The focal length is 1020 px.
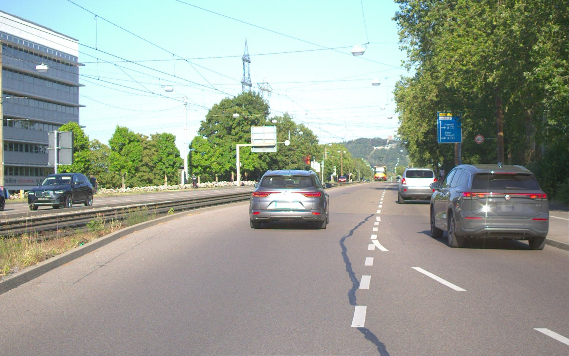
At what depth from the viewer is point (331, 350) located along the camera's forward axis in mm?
8410

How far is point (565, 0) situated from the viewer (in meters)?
34.4

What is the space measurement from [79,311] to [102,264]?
4982 mm

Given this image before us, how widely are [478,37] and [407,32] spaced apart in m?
8.19

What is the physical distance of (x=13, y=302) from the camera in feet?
36.4

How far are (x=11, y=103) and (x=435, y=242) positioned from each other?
58.2 m

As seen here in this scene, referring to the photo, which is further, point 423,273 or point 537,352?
point 423,273

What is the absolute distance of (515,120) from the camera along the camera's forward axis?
7619 centimetres

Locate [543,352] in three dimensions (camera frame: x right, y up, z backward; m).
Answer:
(2.20, -1.49, -8.57)

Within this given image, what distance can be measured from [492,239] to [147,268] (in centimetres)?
712

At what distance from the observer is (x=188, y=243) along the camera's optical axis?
19.6 meters

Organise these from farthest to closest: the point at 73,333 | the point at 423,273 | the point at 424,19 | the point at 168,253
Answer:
the point at 424,19 > the point at 168,253 > the point at 423,273 > the point at 73,333

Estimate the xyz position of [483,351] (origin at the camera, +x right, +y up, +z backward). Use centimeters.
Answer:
(168, -147, -850)

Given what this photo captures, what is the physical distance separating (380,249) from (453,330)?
30.9 feet

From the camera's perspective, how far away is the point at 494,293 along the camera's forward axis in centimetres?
1246

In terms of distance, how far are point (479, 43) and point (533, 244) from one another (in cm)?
3473

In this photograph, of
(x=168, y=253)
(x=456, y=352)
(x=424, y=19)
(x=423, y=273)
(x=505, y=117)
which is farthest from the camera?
(x=505, y=117)

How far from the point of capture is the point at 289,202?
23.2m

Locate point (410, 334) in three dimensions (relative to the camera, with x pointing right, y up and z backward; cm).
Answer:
(117, -145, -929)

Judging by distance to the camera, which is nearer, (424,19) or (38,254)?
(38,254)

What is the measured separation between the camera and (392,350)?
27.6 feet

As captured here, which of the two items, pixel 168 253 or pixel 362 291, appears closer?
pixel 362 291

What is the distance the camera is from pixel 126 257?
16.7 meters
